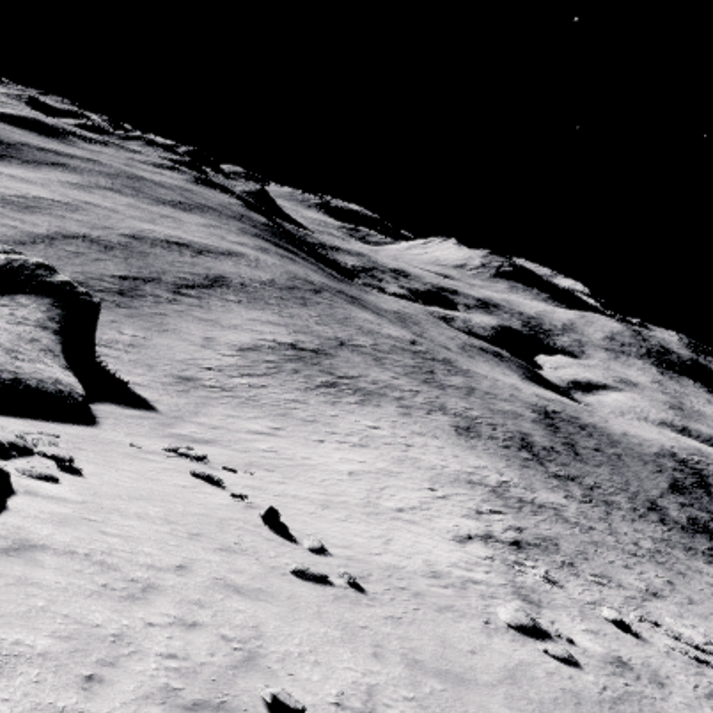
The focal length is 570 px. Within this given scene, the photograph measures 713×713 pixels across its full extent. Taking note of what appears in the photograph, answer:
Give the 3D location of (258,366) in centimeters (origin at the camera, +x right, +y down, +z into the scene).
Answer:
(-873, 98, 4864)

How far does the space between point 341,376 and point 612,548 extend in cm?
2669

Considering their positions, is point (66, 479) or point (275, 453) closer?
point (66, 479)

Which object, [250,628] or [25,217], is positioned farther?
[25,217]

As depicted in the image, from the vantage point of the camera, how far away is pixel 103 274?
58.9m

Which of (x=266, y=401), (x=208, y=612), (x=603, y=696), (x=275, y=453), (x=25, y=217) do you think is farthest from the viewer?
(x=25, y=217)

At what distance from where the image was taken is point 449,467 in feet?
123

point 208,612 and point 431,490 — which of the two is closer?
point 208,612

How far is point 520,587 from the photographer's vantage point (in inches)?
810

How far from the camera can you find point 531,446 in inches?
2170

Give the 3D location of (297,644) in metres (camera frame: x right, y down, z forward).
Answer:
(-1.08, 5.14, 9.77)

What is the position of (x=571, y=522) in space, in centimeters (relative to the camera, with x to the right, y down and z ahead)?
(1274, 1017, 3603)

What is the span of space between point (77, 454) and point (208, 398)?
63.6 ft

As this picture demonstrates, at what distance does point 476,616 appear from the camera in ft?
51.4

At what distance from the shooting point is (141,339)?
4564 cm

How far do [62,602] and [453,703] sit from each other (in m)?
7.07

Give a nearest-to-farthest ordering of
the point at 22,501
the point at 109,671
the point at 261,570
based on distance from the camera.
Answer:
the point at 109,671, the point at 22,501, the point at 261,570

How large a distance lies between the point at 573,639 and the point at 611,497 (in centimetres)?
3664

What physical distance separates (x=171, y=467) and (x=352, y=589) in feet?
30.6

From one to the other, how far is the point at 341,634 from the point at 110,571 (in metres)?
4.69

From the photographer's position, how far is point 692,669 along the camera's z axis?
1897 centimetres

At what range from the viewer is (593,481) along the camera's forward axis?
173 ft

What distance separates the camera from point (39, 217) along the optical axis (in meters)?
71.8
